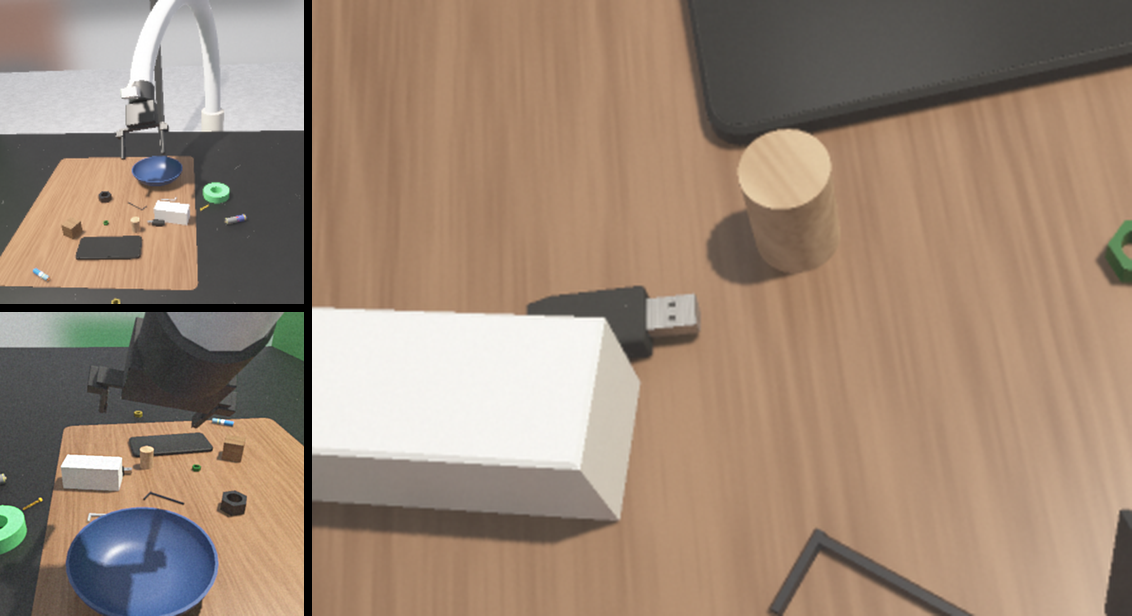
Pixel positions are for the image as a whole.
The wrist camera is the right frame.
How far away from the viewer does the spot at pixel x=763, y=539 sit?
Approx. 281 mm.
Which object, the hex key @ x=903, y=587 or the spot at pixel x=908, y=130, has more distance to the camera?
The spot at pixel x=908, y=130.
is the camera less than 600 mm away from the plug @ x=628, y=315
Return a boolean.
True
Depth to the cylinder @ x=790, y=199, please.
Approx. 283 mm.
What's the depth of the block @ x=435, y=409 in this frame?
Approx. 266 mm.
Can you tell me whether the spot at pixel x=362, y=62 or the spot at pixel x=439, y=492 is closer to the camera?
The spot at pixel x=439, y=492.
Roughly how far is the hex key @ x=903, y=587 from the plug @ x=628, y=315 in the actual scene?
Approx. 88 mm.
